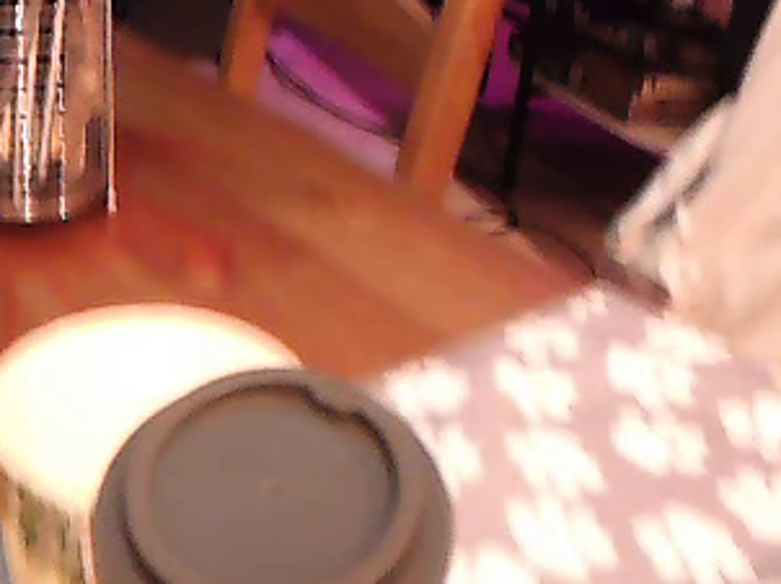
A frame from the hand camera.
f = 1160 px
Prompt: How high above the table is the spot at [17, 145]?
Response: 0.045 metres

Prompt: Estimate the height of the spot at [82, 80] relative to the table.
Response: 0.069 metres

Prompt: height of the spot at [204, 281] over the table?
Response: 0.000 metres

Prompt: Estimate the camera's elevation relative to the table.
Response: 0.240 metres

